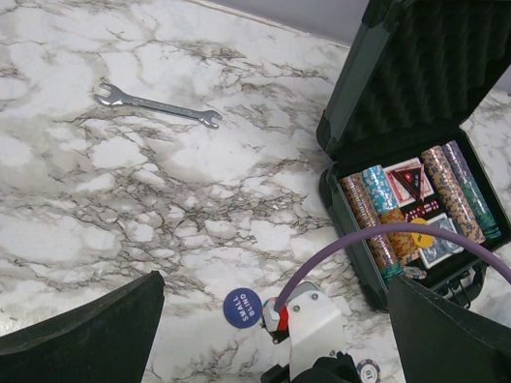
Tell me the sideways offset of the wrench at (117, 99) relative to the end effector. 20 cm left
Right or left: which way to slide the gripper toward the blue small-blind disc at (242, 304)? Left
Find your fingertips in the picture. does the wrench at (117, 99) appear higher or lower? Higher
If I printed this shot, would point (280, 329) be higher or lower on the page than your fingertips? Lower
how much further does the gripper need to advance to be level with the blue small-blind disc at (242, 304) 15 cm
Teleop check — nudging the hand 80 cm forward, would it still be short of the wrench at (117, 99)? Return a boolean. False
